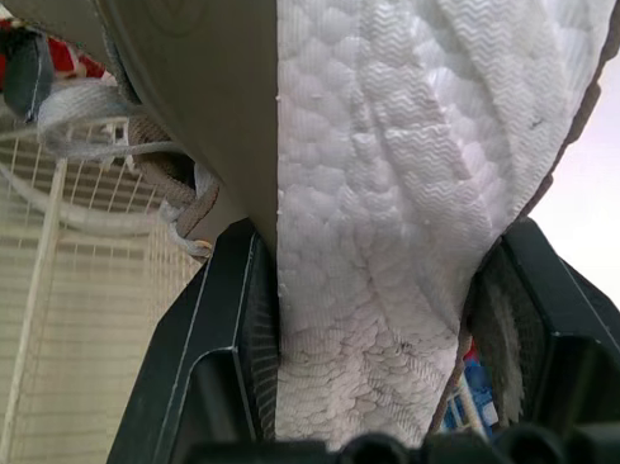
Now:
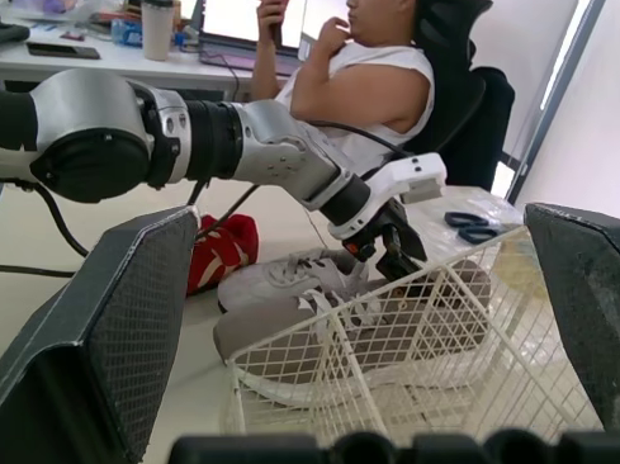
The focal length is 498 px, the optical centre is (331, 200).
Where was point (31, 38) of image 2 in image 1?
out of view
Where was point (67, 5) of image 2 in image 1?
out of view
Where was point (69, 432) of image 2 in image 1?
on the gripper
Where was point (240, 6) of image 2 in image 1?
out of view
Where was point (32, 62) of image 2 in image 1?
out of view
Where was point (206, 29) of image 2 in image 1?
out of view
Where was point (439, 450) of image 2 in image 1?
on the gripper
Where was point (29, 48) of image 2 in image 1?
out of view
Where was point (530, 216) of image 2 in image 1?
on the gripper
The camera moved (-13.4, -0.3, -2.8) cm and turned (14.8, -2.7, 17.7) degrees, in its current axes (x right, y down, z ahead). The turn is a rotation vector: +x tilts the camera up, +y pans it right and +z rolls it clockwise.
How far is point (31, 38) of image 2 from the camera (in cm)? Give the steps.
Same point in image 1: out of view, so can't triangulate
Estimated depth ~ 121.8 cm
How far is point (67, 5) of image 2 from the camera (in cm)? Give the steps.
Same point in image 1: out of view, so can't triangulate
Estimated depth ~ 138.1 cm
